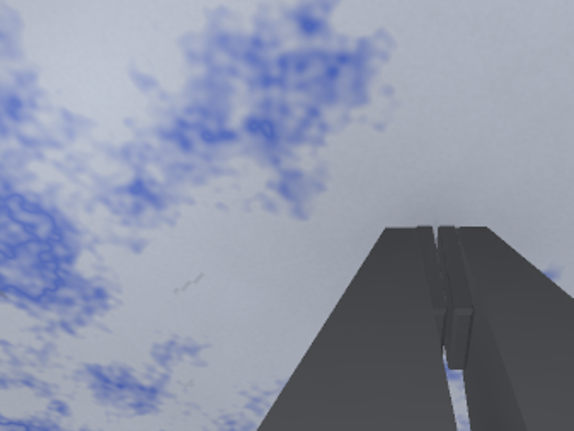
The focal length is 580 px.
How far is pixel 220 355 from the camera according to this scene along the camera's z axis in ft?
0.34

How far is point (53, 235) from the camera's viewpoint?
93mm

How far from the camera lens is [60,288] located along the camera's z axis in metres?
0.10

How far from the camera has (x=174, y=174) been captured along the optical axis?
0.08 m

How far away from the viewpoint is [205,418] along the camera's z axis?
0.383ft

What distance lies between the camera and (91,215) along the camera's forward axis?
8.9 cm

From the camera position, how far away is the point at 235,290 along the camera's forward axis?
0.09 m
